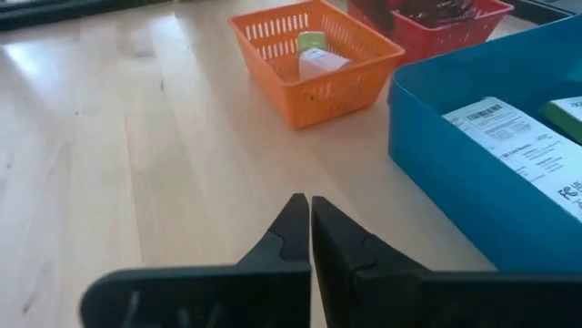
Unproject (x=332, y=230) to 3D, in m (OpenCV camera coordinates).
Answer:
(0.011, 0.018, 0.078)

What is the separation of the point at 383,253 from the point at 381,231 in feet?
0.442

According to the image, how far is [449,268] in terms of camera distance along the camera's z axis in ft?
0.569

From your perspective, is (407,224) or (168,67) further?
(168,67)

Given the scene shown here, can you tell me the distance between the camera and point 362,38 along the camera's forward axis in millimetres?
282

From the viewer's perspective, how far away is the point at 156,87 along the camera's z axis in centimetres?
32.8

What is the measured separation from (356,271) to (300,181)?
0.542 ft

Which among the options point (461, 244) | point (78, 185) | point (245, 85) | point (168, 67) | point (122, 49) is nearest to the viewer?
point (461, 244)

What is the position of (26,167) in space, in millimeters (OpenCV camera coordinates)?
(-225, 4, 250)

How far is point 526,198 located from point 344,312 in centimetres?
12.0

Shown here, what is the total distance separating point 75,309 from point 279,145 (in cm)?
17.3

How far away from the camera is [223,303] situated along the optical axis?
0.036 m

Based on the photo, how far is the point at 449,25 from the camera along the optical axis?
0.278 meters

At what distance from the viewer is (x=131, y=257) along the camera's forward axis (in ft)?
0.618

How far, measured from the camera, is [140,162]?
248mm

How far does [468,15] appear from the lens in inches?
11.31

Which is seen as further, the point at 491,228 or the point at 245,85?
the point at 245,85
